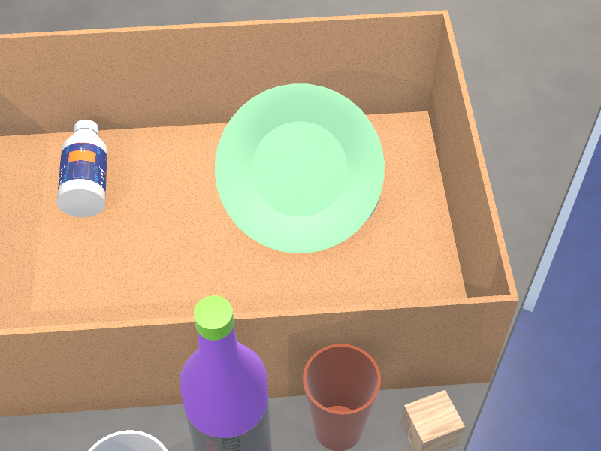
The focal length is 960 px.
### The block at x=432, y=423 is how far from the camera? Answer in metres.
About 0.956 metres.

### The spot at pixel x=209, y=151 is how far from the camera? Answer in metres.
About 1.218 metres.

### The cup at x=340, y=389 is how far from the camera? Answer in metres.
About 0.987 metres.

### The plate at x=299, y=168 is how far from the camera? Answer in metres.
About 1.125 metres.

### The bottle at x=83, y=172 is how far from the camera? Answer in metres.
About 1.127 metres.

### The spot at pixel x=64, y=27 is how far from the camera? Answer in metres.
About 1.356 metres.

